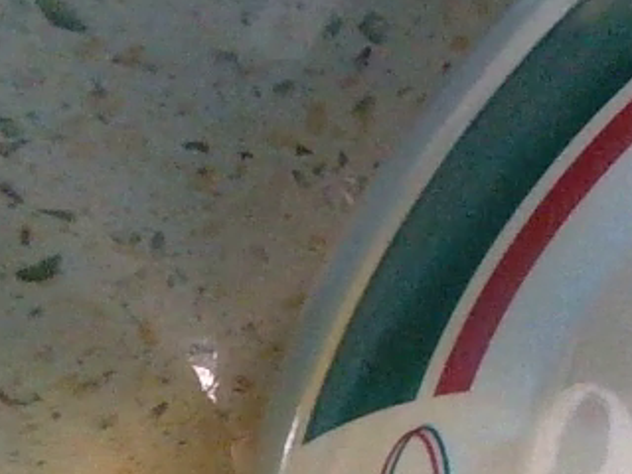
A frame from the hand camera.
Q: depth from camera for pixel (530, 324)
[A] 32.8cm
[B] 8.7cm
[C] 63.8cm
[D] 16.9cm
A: [B]
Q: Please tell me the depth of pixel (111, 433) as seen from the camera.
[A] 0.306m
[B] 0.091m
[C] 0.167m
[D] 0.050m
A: [B]
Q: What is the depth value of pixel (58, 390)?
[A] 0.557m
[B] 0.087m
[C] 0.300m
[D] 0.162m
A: [B]
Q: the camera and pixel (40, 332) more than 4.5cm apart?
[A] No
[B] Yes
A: [B]
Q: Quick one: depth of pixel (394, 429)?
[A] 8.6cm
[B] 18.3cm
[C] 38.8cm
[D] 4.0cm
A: [A]
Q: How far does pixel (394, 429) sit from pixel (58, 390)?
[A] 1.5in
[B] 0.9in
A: [A]
